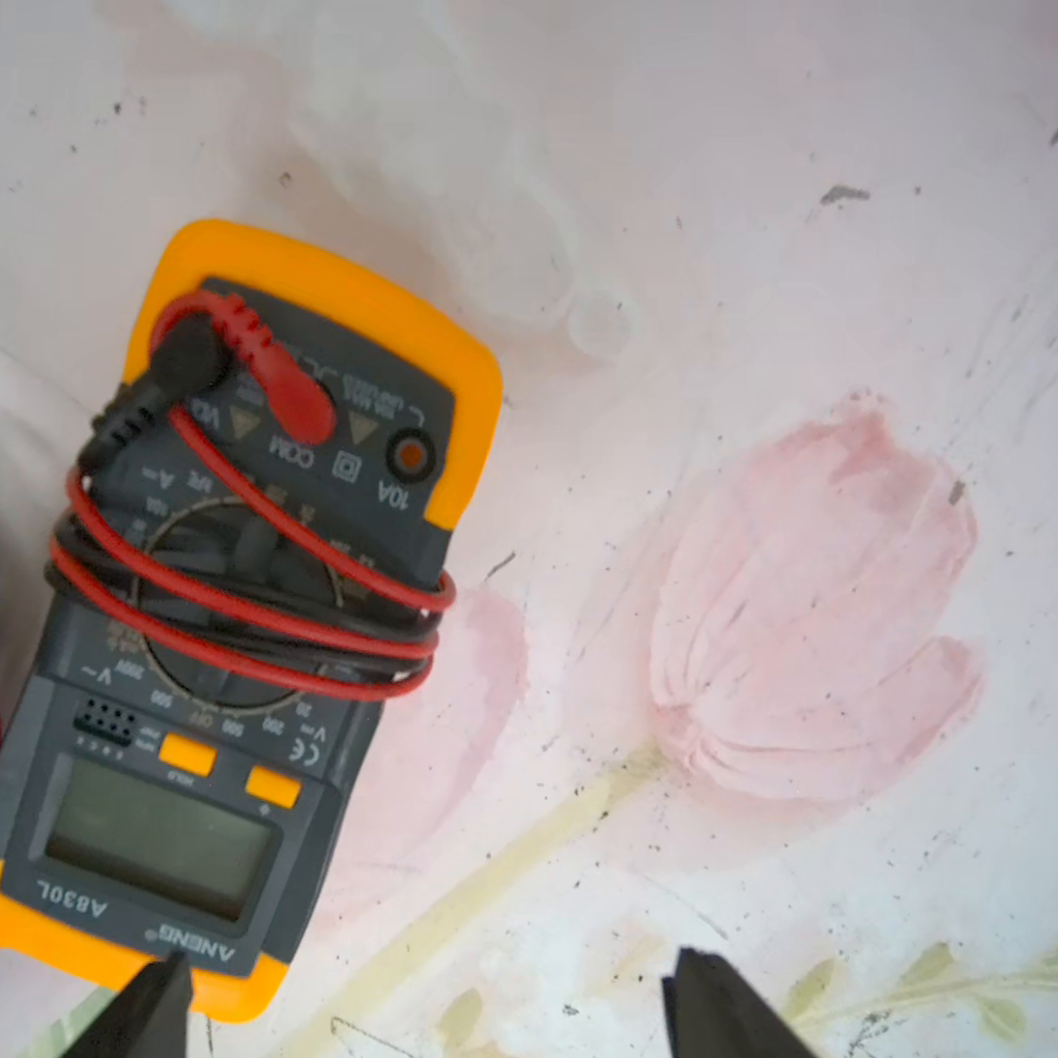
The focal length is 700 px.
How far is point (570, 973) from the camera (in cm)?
20.7
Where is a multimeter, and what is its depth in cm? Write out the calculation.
Location: (153, 839)
Opposite edges: (110, 987), (353, 265)
Span in the image = √((353 − 110)² + (987 − 265)²) = 762 px
Physical span ≈ 14.1 cm
Depth = focal length × physical span ÷ span in the image = 700 × 14.1 ÷ 762 = 13.0 cm
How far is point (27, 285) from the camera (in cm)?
14.5
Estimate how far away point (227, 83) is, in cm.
14.4
